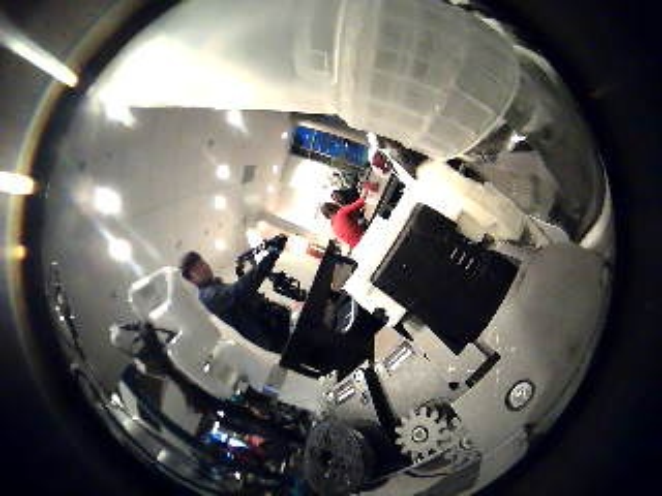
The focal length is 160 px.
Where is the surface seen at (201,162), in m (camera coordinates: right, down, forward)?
(-2.993, -1.951, 2.766)

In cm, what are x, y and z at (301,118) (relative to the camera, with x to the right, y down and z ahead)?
(-107.2, -502.2, 512.5)

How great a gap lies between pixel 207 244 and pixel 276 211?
3.482 m

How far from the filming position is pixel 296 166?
21.418 ft

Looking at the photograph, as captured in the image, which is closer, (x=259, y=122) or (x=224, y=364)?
(x=224, y=364)

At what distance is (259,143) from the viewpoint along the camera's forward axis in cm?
444.3

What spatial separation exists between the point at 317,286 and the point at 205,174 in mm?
4206

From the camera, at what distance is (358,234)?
1790mm

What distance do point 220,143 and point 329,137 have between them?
15.168 ft

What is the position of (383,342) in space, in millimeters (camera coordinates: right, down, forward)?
(135, 238, 327)

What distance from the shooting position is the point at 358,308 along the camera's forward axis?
0.725m

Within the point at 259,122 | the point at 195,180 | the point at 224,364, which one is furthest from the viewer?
the point at 259,122

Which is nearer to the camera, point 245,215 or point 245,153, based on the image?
point 245,153

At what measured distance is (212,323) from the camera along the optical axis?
32.6 centimetres

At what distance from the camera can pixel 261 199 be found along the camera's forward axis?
5.856 meters

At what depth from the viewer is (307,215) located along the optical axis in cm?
669.8

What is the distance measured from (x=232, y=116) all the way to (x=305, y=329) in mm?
4991

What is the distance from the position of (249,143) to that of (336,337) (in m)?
5.499

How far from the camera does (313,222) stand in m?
6.700

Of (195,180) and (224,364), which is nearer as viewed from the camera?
(224,364)

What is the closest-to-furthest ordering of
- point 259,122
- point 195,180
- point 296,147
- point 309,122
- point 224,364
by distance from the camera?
point 224,364 < point 195,180 < point 259,122 < point 309,122 < point 296,147

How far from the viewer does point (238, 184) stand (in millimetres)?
4385

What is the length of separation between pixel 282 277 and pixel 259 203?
18.065ft
